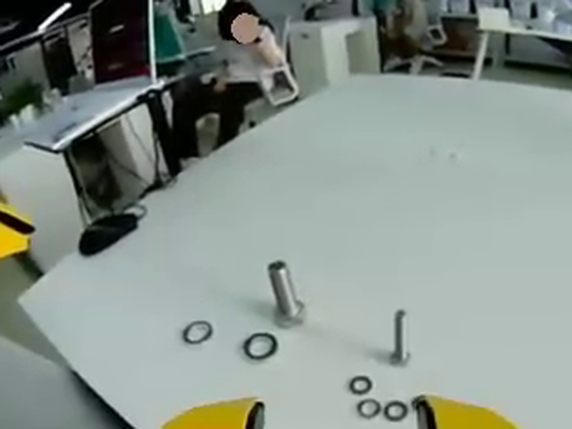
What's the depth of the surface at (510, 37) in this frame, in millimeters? approximately 3939 millimeters
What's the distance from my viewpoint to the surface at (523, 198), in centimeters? approximately 46.5 centimeters
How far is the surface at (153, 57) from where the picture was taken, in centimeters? approximately 69.3 centimeters
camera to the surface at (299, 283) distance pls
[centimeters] approximately 41.8 centimeters
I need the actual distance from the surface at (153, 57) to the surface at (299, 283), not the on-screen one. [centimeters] approximately 54.9 centimeters
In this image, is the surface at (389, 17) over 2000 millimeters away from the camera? yes
